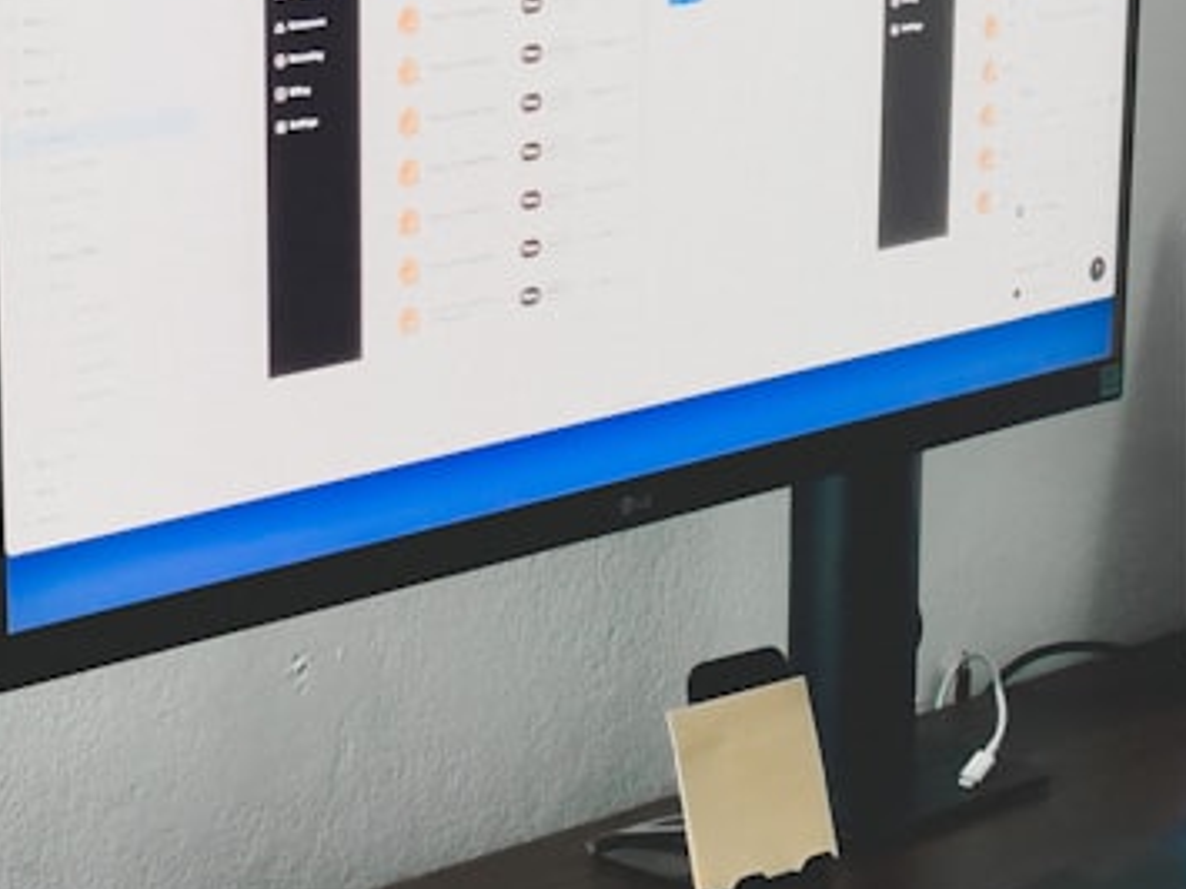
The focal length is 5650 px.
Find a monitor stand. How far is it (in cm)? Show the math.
Pixel: (876, 660)
Edges: (836, 472), (917, 833)
Apparent size = √((917 - 836)² + (833 - 472)²) = 370 px
True size ≈ 14.7 cm
Distance = focal length × true size / apparent size = 5650 × 14.7 / 370 = 224.5 cm
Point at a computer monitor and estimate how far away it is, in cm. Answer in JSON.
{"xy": [526, 75], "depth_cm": 198.6}
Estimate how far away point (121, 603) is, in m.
1.89
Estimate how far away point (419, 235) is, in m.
1.96
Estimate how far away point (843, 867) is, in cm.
220.7
